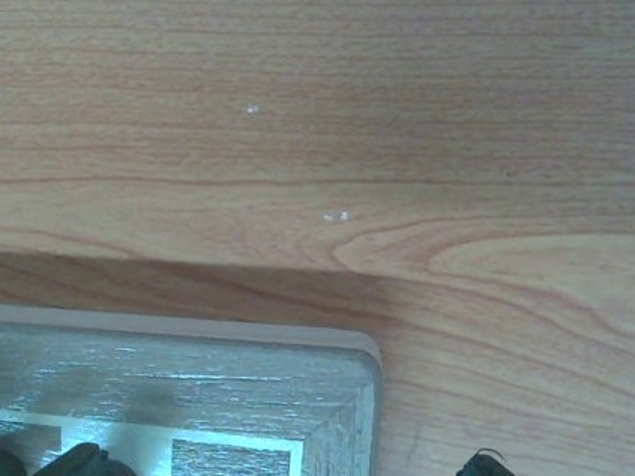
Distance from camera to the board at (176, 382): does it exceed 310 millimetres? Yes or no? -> no
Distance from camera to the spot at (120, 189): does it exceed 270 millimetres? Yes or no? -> no
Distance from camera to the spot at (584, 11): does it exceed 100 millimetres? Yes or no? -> yes
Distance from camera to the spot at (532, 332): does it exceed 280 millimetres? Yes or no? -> no
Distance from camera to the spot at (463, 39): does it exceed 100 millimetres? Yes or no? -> yes
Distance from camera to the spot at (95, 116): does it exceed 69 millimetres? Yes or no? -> yes
